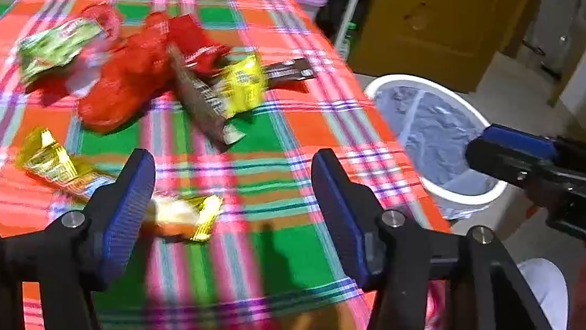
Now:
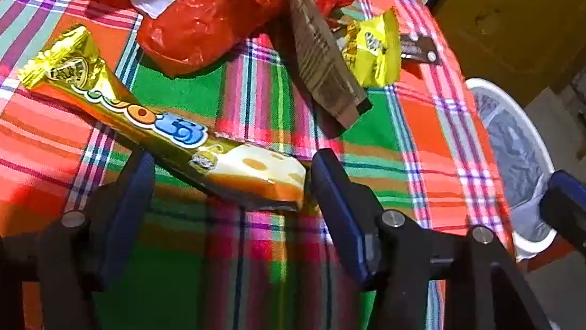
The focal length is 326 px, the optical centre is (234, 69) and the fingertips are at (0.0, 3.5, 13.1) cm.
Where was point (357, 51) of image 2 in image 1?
[232, 87]
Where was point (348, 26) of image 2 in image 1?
[222, 71]
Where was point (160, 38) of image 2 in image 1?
[91, 111]
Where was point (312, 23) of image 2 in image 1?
[190, 77]
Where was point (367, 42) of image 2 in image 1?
[238, 79]
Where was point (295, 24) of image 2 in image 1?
[177, 81]
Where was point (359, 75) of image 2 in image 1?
[236, 104]
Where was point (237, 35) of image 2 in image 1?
[140, 98]
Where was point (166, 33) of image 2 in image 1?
[93, 106]
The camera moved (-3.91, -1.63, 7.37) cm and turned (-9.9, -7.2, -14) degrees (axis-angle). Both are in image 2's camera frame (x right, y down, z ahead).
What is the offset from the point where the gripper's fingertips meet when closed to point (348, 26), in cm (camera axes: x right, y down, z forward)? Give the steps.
Same point in image 1: (222, 71)
Lens distortion: small
With the camera's turn undone = (222, 71) rotated by (9.9, 7.2, 14) degrees = (270, 17)
Disparity in x = 270 - 348 = -78 px
Pixels from centre = 270 - 234 = 36 px
Depth = (focal length * move right - pixels from centre * move ahead) / disparity = (326 * (-3.91) - 36 * 7.37) / (-78) = (-1274.66 - 265.32) / (-78) = -1539.98 / (-78) = 19.7 cm
Right of the camera ≈ 7.3 cm
Down from the camera ≈ -2.7 cm
Offset = (right, down, depth) - fingertips = (7.3, -2.7, 19.7) - (0.0, 3.5, 13.1) = (7.3, -6.2, 6.6) cm
Between the fingers? no
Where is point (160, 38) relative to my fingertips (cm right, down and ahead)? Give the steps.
Same point in image 1: (91, 111)
Lens distortion: too large to triangulate
Depth by eye ≈ 14.4 cm
Right of the camera = (x - centre x) * depth / focal length = (160 - 234) * 14.4 / 326 = -3.3 cm
Down from the camera = (y - centre y) * depth / focal length = (38 - 69) * 14.4 / 326 = -1.4 cm
Offset = (right, down, depth) - fingertips = (-3.3, -1.4, 14.4) - (0.0, 3.5, 13.1) = (-3.3, -4.9, 1.3) cm
Between the fingers? no
